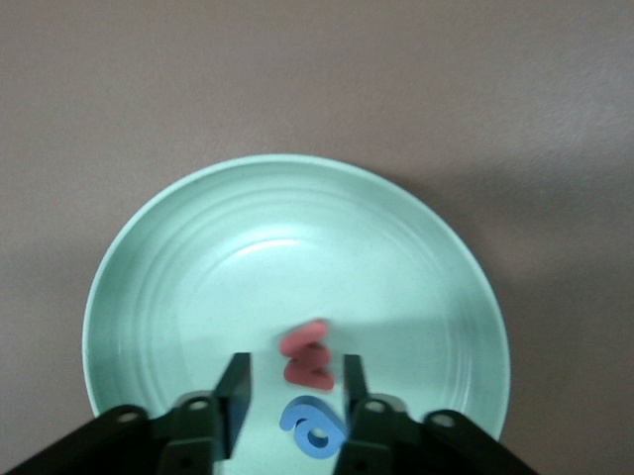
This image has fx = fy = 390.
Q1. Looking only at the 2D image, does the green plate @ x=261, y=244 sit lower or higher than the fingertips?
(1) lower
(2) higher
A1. 2

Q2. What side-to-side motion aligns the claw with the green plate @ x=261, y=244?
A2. Left 1.9 cm.

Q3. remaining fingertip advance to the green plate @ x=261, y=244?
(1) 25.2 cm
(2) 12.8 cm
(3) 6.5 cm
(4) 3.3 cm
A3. 4

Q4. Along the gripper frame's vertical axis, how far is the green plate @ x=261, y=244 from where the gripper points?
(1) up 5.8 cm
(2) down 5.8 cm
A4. 1

